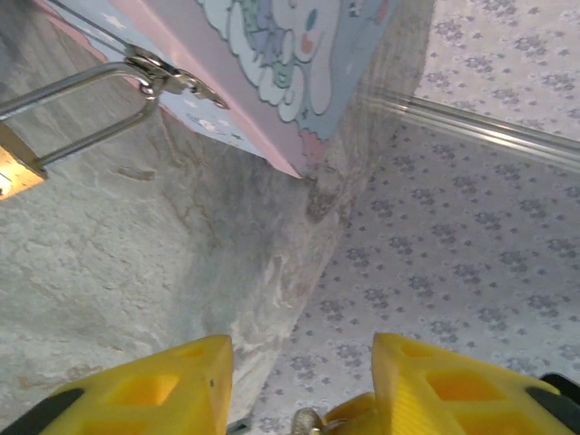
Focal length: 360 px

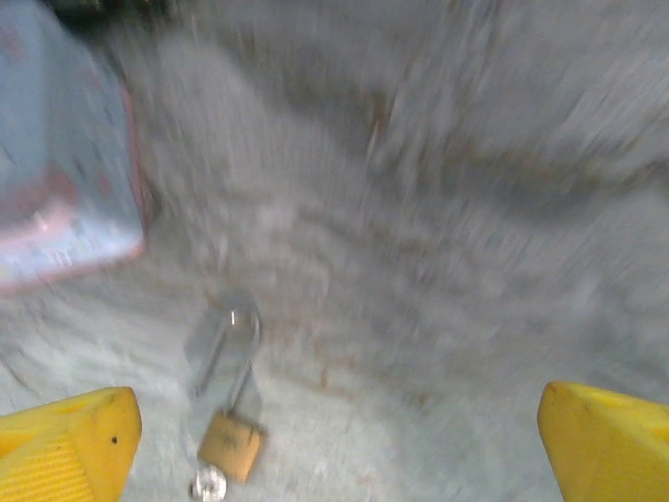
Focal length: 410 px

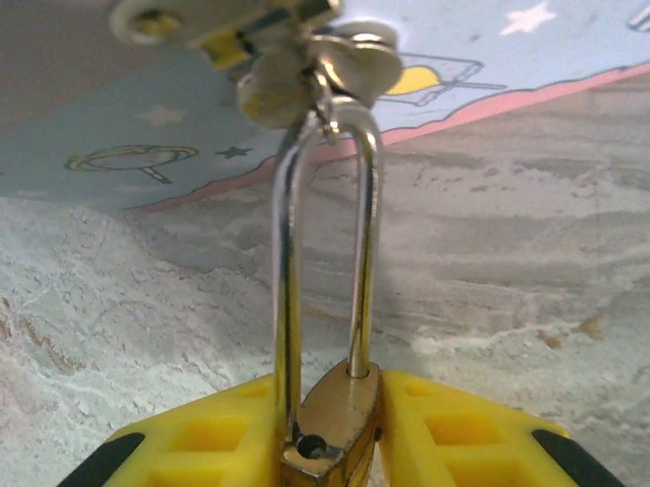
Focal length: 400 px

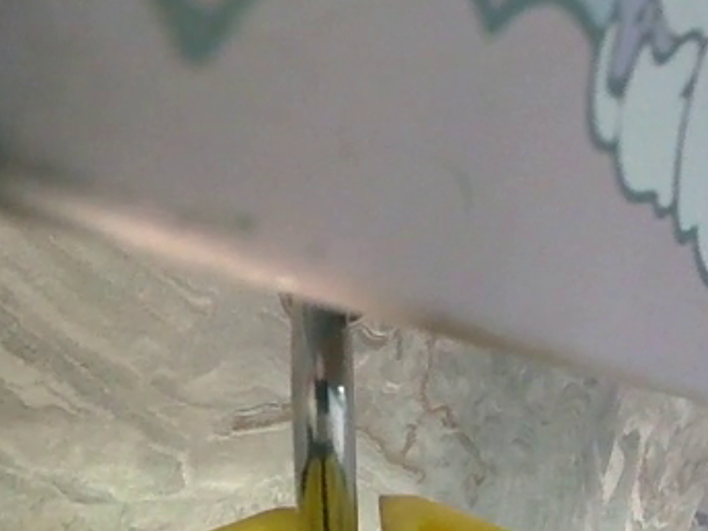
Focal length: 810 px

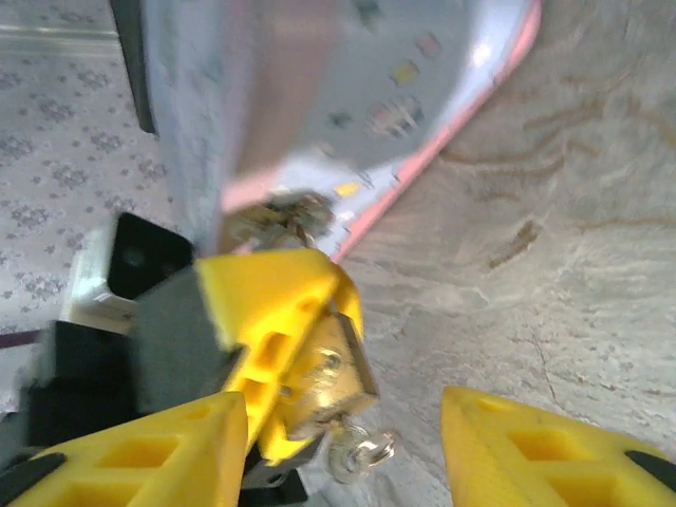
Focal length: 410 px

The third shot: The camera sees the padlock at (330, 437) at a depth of sixty-six millimetres.
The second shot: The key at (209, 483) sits two hundred eighteen millimetres from the camera.
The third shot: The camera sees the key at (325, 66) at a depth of fifty millimetres.
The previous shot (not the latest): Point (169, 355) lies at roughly one hundred twenty-five millimetres from the camera.
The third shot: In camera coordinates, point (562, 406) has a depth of eighty millimetres.
